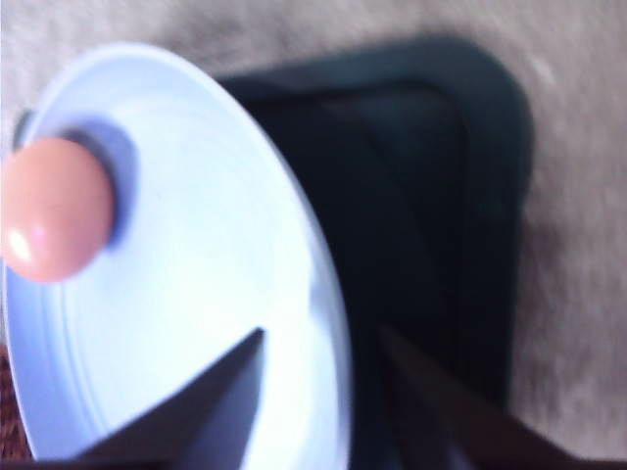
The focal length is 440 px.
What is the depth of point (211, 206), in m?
0.144
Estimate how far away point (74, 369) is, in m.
0.212
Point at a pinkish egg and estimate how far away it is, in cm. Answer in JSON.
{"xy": [48, 210], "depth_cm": 15.3}
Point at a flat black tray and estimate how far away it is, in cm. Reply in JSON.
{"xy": [441, 195], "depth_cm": 10.6}
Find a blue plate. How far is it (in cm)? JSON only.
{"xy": [216, 263], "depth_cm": 14.7}
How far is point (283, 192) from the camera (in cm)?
11.3
